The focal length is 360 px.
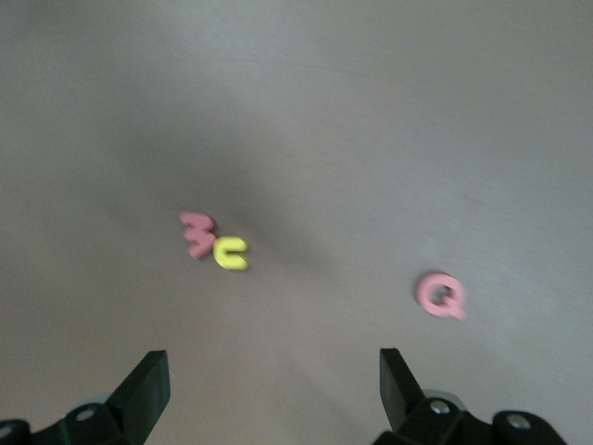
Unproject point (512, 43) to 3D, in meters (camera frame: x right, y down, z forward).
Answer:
(0.155, -0.131, 0.257)

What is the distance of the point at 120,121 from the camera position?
289mm

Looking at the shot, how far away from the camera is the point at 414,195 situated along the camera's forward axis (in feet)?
0.900

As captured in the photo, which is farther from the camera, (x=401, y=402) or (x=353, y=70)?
(x=353, y=70)

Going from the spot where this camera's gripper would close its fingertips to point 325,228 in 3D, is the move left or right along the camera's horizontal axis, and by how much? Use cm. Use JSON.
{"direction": "right", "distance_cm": 3.2}

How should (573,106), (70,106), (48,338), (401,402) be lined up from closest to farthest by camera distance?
(401,402), (573,106), (70,106), (48,338)

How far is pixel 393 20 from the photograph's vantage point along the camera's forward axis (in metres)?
0.263

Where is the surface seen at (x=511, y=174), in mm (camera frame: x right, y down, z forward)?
(160, -37, 266)

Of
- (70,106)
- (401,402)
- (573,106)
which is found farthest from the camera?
(70,106)

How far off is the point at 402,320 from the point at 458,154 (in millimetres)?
135

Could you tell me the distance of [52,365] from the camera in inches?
12.53

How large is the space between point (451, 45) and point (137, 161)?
258 mm

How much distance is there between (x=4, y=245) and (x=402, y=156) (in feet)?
1.132

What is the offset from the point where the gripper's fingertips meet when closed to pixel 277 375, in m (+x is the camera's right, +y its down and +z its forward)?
(-0.007, 0.067, 0.135)

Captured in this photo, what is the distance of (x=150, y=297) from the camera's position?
11.91 inches

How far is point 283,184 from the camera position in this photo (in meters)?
0.282

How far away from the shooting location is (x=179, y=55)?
10.98 inches

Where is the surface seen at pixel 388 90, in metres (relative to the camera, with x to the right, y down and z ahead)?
(0.068, -0.100, 0.268)

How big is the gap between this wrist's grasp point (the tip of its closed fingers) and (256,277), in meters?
0.131

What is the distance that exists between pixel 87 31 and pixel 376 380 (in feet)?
1.198

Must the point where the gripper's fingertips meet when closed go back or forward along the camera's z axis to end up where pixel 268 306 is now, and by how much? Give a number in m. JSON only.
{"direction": "forward", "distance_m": 0.130}

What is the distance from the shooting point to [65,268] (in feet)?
1.007

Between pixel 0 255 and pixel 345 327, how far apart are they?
1.001ft

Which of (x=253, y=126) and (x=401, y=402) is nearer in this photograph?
(x=401, y=402)

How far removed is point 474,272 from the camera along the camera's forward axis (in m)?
0.276

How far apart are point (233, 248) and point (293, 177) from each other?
73mm

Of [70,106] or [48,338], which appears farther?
[48,338]
